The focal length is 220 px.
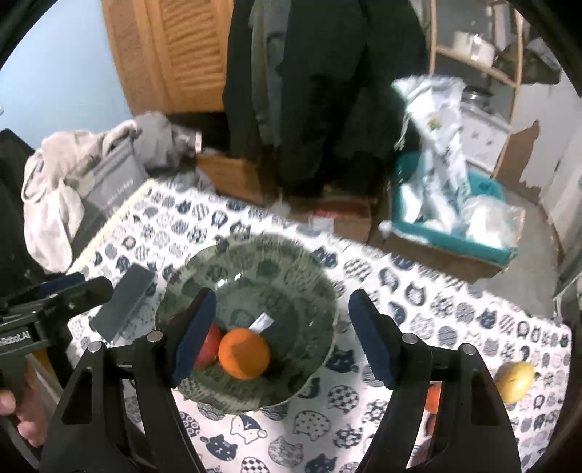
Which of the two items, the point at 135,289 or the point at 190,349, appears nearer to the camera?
the point at 190,349

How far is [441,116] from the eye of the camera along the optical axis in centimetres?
34.3

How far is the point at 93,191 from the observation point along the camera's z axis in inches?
16.24

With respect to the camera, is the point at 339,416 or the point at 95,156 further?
the point at 95,156

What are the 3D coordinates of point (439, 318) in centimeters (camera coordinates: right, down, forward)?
(23.0, 12.0, 25.1)

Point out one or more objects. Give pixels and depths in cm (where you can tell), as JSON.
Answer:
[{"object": "dark green patterned glass bowl", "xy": [247, 277]}, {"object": "cat-print desk", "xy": [454, 313], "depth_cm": 24.6}]

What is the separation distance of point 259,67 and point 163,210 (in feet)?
1.276

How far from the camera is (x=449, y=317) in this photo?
247 millimetres

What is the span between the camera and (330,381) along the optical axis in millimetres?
215

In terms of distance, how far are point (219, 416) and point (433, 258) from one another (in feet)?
1.644

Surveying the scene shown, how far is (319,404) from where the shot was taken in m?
0.198

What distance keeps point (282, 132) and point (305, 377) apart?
1.569 feet

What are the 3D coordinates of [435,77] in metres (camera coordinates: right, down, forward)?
(0.317, -0.324, 0.290)

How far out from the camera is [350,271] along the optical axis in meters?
0.309

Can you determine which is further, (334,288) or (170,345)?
(334,288)

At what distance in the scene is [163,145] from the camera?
0.676 metres

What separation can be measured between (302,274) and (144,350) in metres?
0.266

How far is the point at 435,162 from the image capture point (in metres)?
0.372
